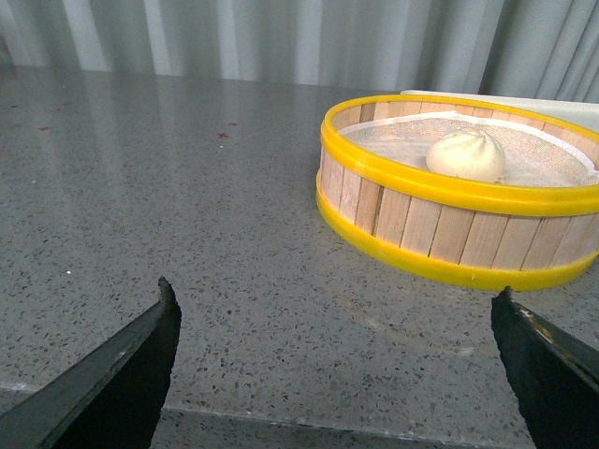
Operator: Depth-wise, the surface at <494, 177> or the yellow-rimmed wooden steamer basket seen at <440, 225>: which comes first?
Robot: The yellow-rimmed wooden steamer basket seen at <440, 225>.
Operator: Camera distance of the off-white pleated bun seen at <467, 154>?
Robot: 27.4 centimeters.
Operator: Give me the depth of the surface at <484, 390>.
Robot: 16.6 centimeters.
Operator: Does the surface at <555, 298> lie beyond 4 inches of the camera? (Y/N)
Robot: Y.
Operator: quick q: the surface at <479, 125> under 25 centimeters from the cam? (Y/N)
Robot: N.
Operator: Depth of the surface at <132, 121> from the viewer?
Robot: 48.5 centimeters.
